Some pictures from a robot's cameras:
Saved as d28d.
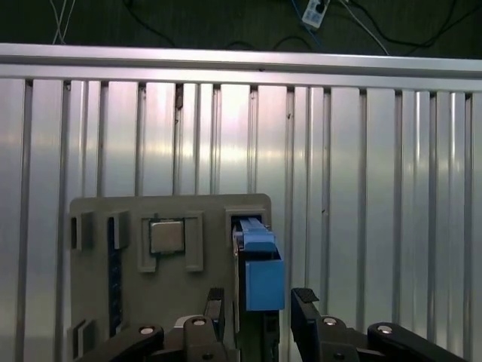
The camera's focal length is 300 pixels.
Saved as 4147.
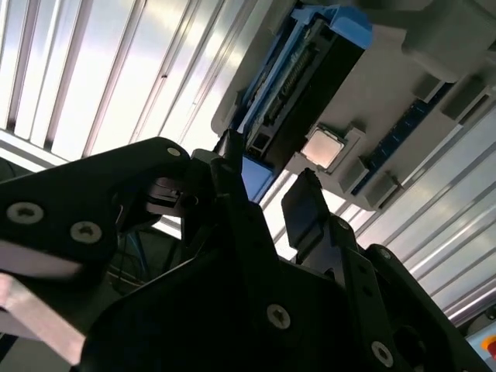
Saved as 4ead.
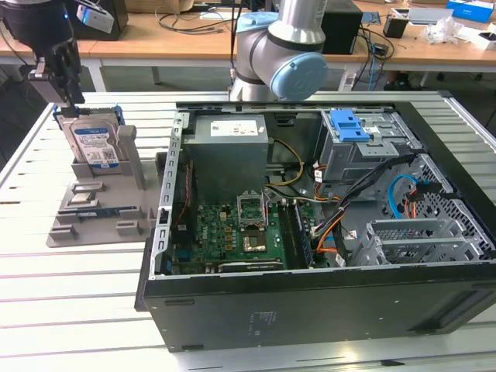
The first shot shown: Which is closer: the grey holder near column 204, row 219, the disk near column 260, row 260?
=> the disk
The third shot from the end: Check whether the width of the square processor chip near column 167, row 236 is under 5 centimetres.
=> yep
